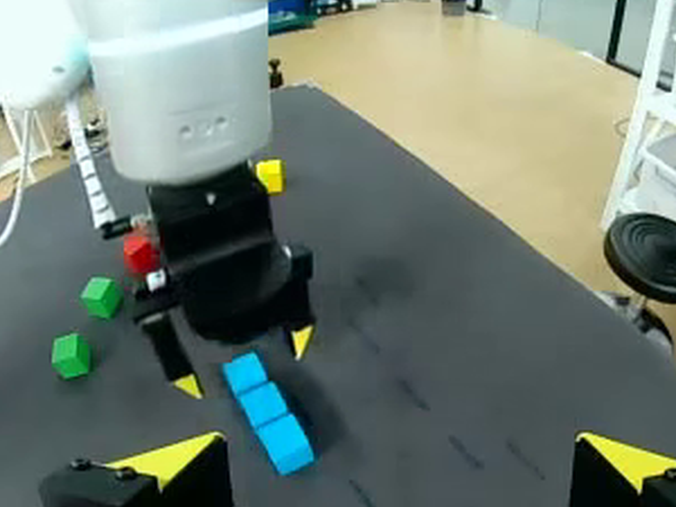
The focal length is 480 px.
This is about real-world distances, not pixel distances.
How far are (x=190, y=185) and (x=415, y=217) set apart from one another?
1.099 ft

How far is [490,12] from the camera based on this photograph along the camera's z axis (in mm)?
3643

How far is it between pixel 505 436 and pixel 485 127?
207.5cm

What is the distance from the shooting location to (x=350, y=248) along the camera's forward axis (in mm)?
518

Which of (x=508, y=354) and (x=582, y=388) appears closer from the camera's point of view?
(x=582, y=388)

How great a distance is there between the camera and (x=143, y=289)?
1.026 feet

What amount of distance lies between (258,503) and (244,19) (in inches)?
12.38

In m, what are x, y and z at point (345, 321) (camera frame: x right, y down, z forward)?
(0.007, 0.063, 0.443)

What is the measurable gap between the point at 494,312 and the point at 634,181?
1.429 meters

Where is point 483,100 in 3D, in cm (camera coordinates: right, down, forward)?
(76.5, -84.5, 241.3)

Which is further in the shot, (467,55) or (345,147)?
(467,55)

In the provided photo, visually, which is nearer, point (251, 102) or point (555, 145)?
point (251, 102)

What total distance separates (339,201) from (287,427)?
315mm

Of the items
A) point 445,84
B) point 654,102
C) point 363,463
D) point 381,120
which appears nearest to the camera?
point 363,463

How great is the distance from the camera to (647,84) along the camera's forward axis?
1164mm

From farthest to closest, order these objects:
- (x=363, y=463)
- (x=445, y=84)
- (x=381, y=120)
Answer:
(x=445, y=84) → (x=381, y=120) → (x=363, y=463)

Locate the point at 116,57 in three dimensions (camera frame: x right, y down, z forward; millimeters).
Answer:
(-104, -89, 188)

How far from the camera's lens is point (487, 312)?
431 mm

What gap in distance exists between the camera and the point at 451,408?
14.22 inches

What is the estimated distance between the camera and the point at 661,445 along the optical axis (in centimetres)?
30.0

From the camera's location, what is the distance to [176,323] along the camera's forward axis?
460 mm

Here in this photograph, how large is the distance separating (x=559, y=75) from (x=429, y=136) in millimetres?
1250

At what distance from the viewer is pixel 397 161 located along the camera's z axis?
0.642m
